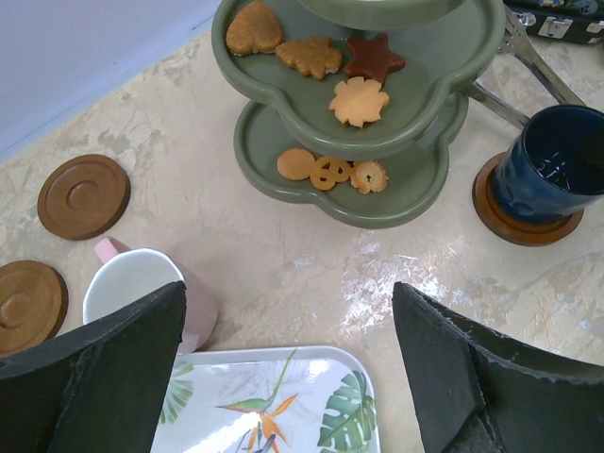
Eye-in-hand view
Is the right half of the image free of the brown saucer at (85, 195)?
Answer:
yes
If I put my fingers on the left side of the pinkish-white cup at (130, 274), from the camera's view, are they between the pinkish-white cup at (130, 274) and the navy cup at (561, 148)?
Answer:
no
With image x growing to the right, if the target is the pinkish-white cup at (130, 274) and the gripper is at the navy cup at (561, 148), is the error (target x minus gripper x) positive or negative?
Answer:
negative
